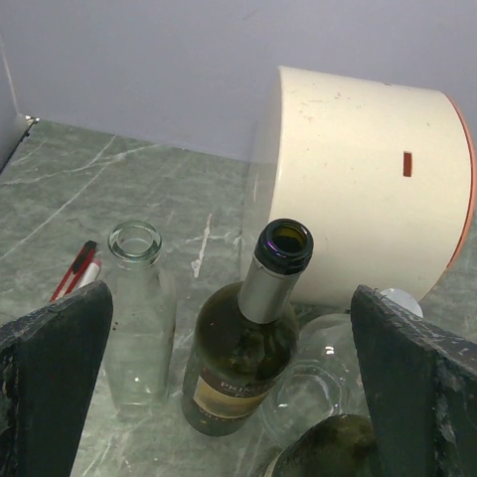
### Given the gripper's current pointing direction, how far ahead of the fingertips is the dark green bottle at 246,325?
Around 5.1 centimeters forward.

